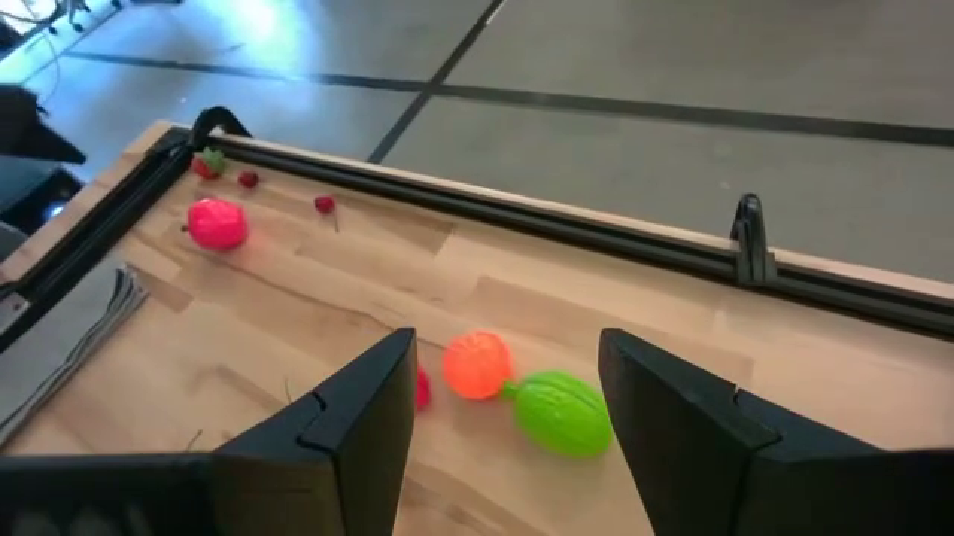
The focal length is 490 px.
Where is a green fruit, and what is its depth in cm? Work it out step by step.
Pixel: (561, 411)
Opposite edges: (545, 373), (577, 456)
Size in the image = √((577 - 545)² + (456 - 373)²) = 89 px
Real size ≈ 5.6 cm
Distance from the camera = focal length · real size / size in the image = 490 · 5.6 / 89 = 30.8 cm
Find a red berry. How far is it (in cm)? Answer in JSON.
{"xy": [249, 177], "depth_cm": 61.5}
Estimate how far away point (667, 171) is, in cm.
161.7
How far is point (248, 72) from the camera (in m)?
2.873
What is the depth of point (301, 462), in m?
0.049
